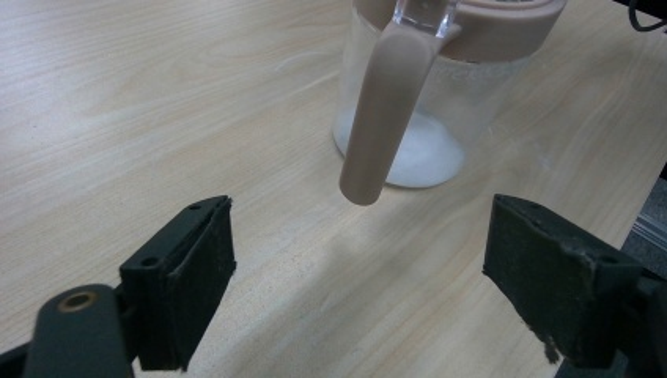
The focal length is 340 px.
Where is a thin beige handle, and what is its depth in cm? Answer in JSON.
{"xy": [406, 51], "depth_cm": 9.9}
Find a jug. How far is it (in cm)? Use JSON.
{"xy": [430, 68], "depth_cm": 10.1}
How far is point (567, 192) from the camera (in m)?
0.19
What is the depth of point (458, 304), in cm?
14.5
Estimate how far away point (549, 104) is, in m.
0.25
